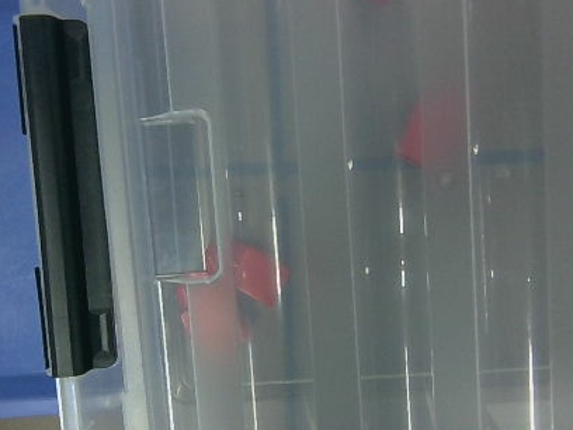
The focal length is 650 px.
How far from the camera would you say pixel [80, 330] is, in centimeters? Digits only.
31.8

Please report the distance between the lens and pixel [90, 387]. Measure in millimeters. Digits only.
324

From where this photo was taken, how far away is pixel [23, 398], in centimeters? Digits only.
47.0

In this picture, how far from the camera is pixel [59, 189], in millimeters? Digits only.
314

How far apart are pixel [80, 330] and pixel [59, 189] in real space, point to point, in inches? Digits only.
2.8

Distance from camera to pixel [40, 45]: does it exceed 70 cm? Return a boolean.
False

